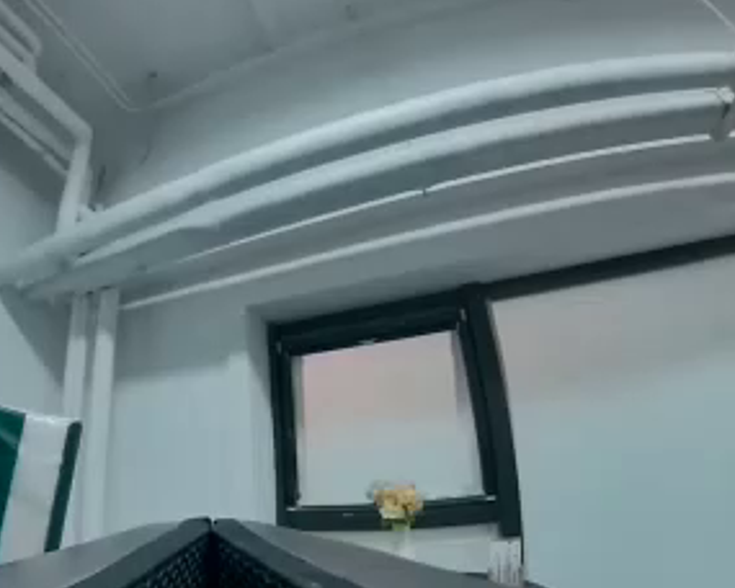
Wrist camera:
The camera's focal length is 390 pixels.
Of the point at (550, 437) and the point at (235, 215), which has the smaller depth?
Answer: point at (235, 215)
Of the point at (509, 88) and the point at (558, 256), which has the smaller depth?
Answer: point at (509, 88)
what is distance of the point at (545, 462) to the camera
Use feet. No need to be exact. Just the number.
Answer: 5
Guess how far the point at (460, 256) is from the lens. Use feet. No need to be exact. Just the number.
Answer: 5
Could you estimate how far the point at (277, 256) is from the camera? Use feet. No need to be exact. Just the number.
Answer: 5
